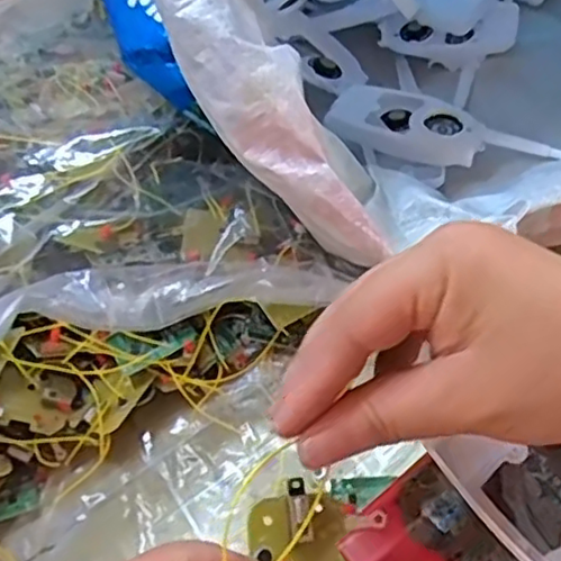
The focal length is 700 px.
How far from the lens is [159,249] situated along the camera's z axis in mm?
421

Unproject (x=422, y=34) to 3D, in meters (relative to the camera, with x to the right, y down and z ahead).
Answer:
(0.116, -0.202, 0.546)

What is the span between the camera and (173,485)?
0.40 meters

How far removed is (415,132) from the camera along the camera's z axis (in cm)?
47.1

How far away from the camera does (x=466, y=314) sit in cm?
19.2

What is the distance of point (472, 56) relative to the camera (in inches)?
21.11

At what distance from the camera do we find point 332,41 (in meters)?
0.58

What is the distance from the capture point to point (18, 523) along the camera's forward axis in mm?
406

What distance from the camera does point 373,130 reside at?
47.7cm

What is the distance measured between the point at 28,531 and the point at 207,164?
8.63 inches

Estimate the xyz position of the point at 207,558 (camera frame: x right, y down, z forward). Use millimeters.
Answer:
(-18, 78, 214)

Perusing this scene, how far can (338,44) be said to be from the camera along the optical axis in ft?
1.89

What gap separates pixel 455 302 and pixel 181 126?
0.29 m

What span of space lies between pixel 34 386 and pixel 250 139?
0.18m

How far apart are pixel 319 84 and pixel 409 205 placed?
16.7 centimetres

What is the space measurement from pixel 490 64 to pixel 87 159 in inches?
12.34

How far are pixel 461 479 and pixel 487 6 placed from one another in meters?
0.42

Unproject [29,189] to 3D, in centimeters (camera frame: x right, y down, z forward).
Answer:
(-12.8, -5.0, 40.6)
